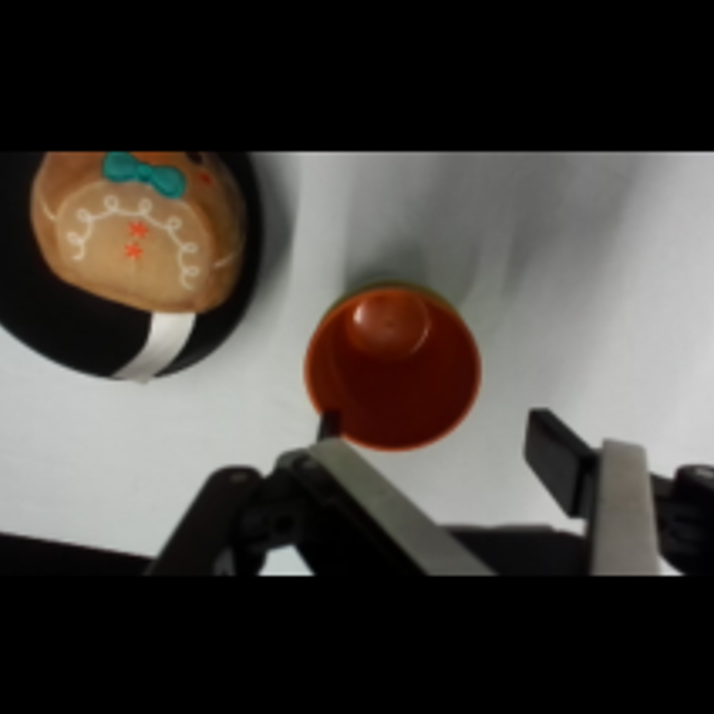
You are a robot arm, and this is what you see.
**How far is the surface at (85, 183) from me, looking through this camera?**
around 18.3 cm

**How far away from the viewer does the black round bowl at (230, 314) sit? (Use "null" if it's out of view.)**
around 22.5 cm

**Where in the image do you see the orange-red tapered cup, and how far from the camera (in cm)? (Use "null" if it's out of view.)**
(392, 372), 27.0 cm

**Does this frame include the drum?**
no

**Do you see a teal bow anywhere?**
yes

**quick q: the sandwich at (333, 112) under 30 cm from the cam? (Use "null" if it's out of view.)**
null

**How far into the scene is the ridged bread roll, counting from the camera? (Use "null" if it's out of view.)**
null

